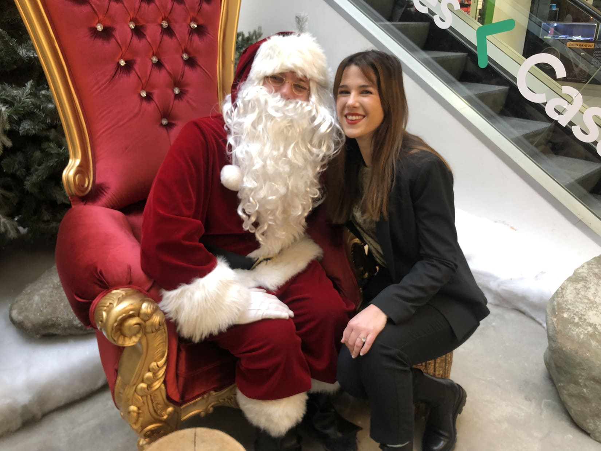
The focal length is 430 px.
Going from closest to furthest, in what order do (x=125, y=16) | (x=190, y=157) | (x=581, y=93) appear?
1. (x=190, y=157)
2. (x=125, y=16)
3. (x=581, y=93)

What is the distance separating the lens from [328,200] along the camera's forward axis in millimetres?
1433

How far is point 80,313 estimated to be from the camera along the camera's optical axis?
1.12m

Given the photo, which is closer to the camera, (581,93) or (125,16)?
(125,16)

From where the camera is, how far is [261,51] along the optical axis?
1.35 m

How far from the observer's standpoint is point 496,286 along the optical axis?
2189mm

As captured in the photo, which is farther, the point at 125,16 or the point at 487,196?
the point at 487,196

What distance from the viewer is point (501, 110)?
2396mm

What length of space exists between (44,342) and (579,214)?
101 inches

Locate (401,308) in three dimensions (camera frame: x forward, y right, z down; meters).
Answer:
(1.19, 0.28, 0.23)

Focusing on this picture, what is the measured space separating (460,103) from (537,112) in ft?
1.29

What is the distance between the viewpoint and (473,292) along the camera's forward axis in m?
1.28

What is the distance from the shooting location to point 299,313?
1.33m

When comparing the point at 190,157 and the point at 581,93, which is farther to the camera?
the point at 581,93

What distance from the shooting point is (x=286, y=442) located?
130 cm

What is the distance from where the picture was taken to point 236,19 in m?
1.74

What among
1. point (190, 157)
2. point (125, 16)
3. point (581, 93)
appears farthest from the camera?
point (581, 93)

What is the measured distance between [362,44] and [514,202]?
50.0 inches

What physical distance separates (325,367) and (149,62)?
1.24m

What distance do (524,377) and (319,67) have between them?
1.46 m

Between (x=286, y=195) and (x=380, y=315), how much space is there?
0.47 meters

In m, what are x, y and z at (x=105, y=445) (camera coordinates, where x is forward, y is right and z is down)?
(1.45, -0.65, 0.74)

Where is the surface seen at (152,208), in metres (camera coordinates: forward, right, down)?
(1.22, -0.42, -0.05)
